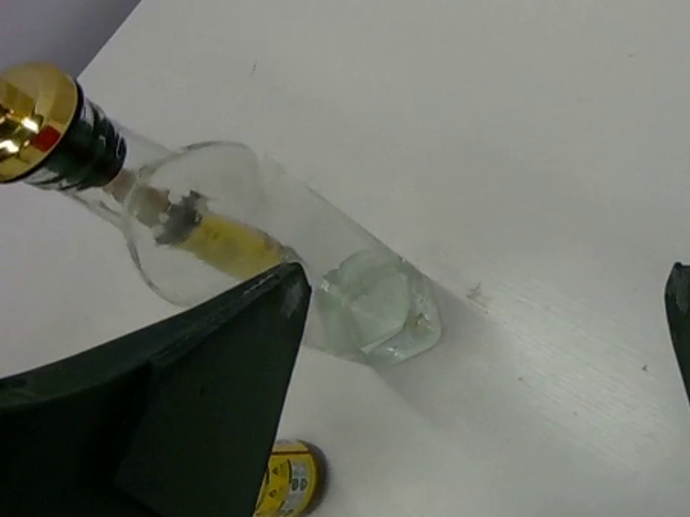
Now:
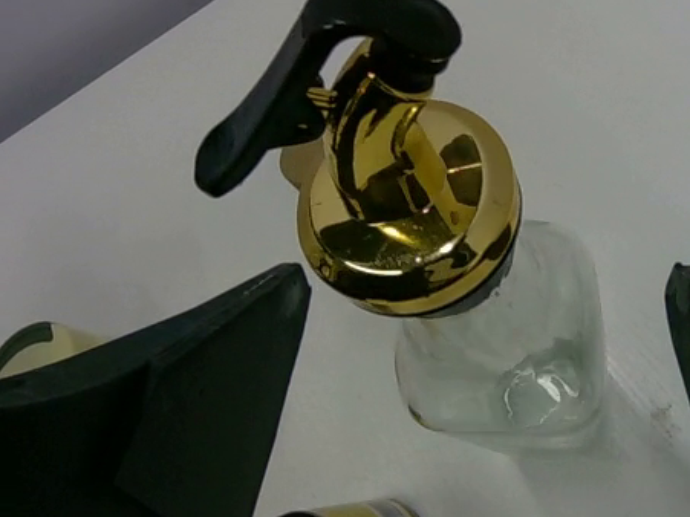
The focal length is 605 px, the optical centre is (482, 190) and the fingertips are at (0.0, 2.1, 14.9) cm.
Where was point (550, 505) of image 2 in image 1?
[423, 406]
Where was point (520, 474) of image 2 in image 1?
[385, 381]
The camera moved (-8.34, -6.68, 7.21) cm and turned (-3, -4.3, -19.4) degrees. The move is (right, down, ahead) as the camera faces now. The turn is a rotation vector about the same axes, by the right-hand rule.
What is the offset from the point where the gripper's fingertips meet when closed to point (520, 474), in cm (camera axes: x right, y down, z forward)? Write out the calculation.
Match in image 1: (385, 381)
Lens distortion: small
Without the rotation = (385, 381) rotated by (3, 4.3, 19.4) degrees = (380, 311)
Disparity in y = 311 - 474 = -163 px
Pixels from centre = 311 - 190 = 121 px
Depth = (focal length * move down - pixels from centre * move ahead) / disparity = (605 * (-6.68) - 121 * 7.21) / (-163) = (-4041.4 - 872.41) / (-163) = -4913.81 / (-163) = 30.1 cm
Right of the camera: about 1.9 cm
Down from the camera: about 14.3 cm
Offset = (right, down, depth) - fingertips = (1.9, 14.3, 30.1) - (0.0, 2.1, 14.9) = (1.9, 12.2, 15.2) cm
Between the fingers? no
